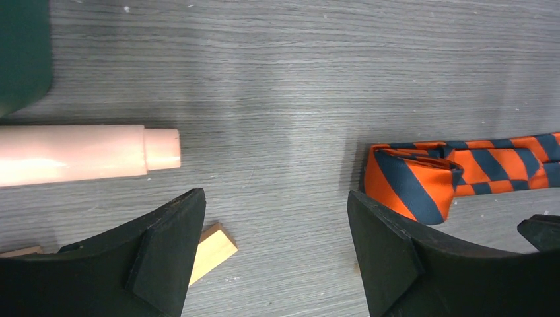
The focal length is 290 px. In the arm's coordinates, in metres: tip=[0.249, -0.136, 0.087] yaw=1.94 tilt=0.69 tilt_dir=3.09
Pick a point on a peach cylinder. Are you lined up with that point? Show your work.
Peach cylinder: at (49, 153)
Where the gripper would land if lowered vertically: (244, 160)
Gap right in the picture ≈ -0.111 m
Gap up in the picture ≈ 0.020 m
Picture right, in the arm's axes = (cos(yaw), sin(yaw)) = (cos(1.94), sin(1.94)) = (-0.361, 0.933)
Picture up, in the arm's axes = (-sin(yaw), cos(yaw)) = (-0.933, -0.361)
Move = gap right * picture right + gap up * picture up = -0.111 * (-0.361, 0.933) + 0.020 * (-0.933, -0.361) = (0.021, -0.111) m
New position = tip + move = (0.249, -0.136) + (0.021, -0.111) = (0.270, -0.247) m
Length of the move = sqrt(0.021^2 + (-0.111)^2) = 0.113 m
Lined up (within 0.02 m)? 0.113 >= 0.02, so no
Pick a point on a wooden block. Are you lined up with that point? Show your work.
Wooden block: at (216, 249)
Where the gripper would land if lowered vertically: (244, 160)
Gap right in the picture ≈ -0.025 m
Gap up in the picture ≈ -0.065 m
Picture right, in the arm's axes = (cos(yaw), sin(yaw)) = (cos(1.94), sin(1.94)) = (-0.361, 0.933)
Picture up, in the arm's axes = (-sin(yaw), cos(yaw)) = (-0.933, -0.361)
Move = gap right * picture right + gap up * picture up = -0.025 * (-0.361, 0.933) + (-0.065) * (-0.933, -0.361) = (0.070, 0.000) m
New position = tip + move = (0.249, -0.136) + (0.070, 0.000) = (0.319, -0.136) m
Length of the move = sqrt(0.070^2 + 0.000^2) = 0.070 m
Lined up (within 0.02 m)? 0.070 >= 0.02, so no
